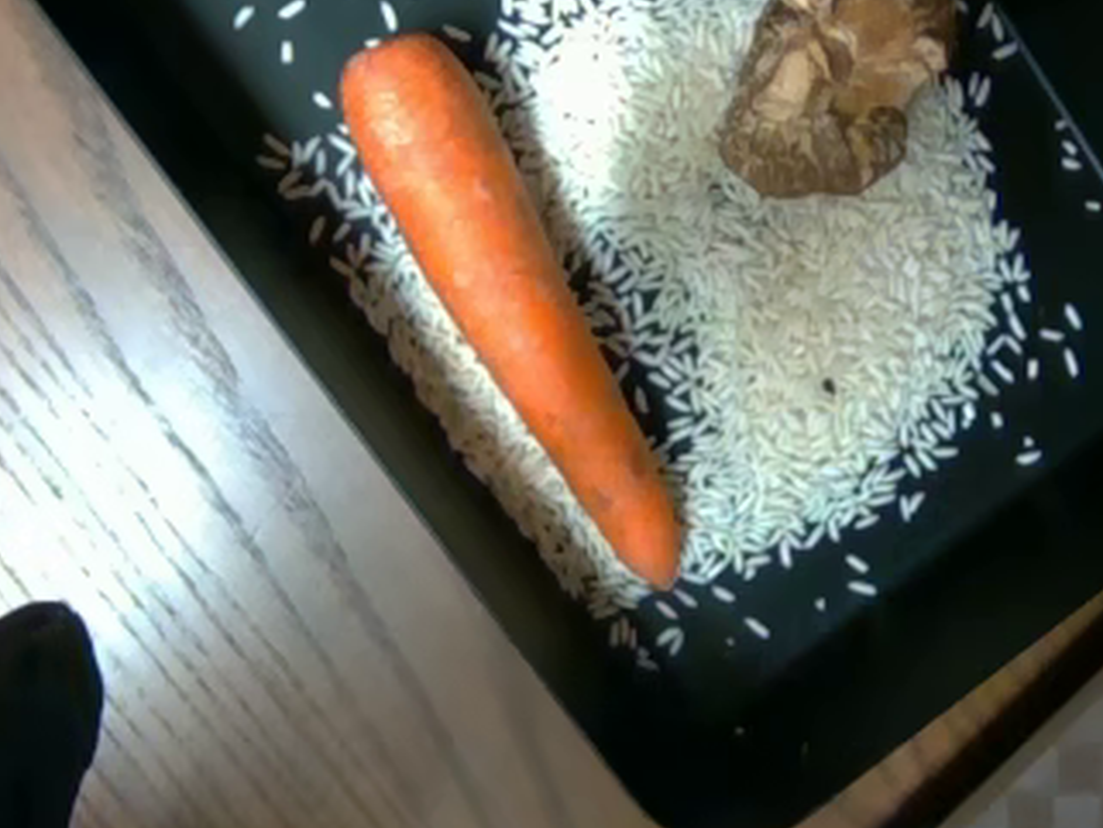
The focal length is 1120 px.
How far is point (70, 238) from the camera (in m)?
0.25
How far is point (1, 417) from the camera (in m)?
0.25
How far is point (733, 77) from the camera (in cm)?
26.1
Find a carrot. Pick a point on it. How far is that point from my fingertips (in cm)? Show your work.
Where the fingertips would meet: at (616, 657), depth ≈ 9.5 cm
Carrot: at (417, 111), depth ≈ 22.6 cm
Ahead = object depth - fingertip depth = 22.6 - 9.5 = 13.1 cm
Right of the fingertips ≈ -4.2 cm
Down from the fingertips ≈ -6.4 cm
Distance = √(ahead² + right² + down²) = √(13.1² + (-4.2)² + (-6.4)²) = 15.2 cm
